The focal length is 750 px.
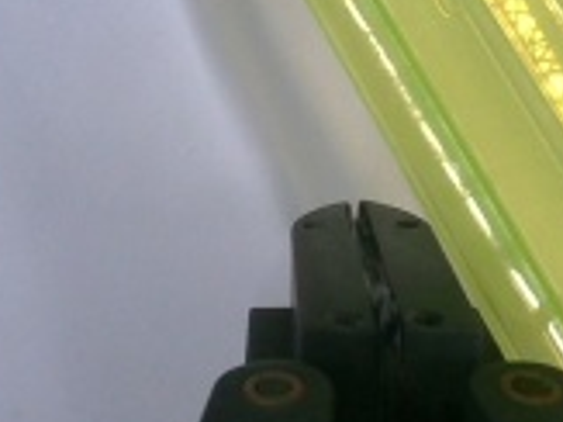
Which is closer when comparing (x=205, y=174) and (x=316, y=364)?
(x=316, y=364)

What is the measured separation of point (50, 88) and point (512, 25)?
0.084 metres

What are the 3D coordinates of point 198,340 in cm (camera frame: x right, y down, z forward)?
(-1.5, 2.3, 13.3)

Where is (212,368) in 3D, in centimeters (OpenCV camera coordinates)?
(-1.2, 2.8, 13.2)

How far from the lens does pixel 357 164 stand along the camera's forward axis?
129mm

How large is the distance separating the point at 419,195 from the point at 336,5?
41 millimetres

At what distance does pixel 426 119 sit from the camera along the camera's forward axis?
12.0cm

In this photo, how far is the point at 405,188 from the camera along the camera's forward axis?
11.8 centimetres

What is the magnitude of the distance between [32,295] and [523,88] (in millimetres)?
92

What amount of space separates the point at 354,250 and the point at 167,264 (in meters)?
0.051

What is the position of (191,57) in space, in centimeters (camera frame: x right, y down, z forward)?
(-1.7, -2.9, 14.0)

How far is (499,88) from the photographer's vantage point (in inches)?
4.58

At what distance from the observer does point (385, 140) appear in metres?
0.127

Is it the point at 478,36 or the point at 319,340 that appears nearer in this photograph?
the point at 319,340

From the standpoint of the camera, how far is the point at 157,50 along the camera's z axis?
0.141 metres

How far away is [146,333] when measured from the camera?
134 mm

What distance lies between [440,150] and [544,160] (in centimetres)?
1.6

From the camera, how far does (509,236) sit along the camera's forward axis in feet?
0.367

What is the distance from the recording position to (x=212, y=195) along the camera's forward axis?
136 mm

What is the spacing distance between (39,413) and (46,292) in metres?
0.022

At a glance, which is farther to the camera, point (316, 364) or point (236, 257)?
point (236, 257)
